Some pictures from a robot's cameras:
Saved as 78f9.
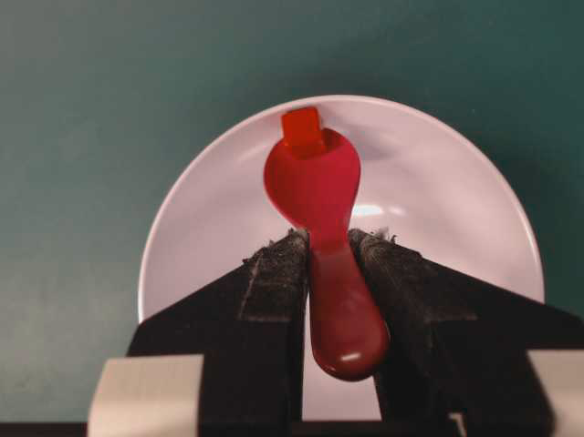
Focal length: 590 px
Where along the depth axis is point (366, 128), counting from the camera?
10in
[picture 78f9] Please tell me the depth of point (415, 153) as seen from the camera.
10in
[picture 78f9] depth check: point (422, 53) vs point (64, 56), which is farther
point (64, 56)
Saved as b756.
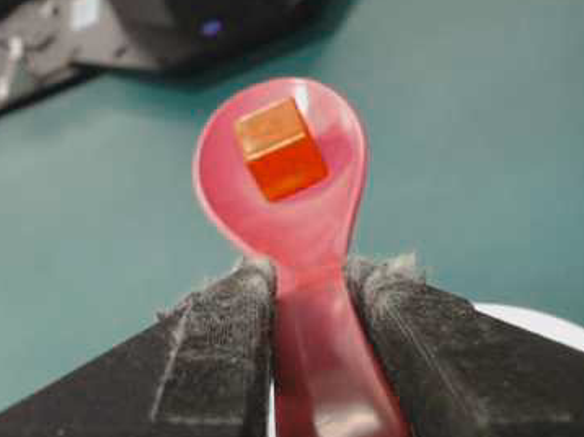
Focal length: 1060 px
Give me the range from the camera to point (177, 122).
25in
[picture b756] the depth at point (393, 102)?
23in
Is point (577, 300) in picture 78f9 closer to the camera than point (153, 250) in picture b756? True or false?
true
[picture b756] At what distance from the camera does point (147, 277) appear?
22in
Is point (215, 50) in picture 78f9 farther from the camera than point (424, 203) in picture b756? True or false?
false
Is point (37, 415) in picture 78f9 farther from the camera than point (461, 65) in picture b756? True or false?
false
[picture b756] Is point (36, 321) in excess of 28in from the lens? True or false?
false
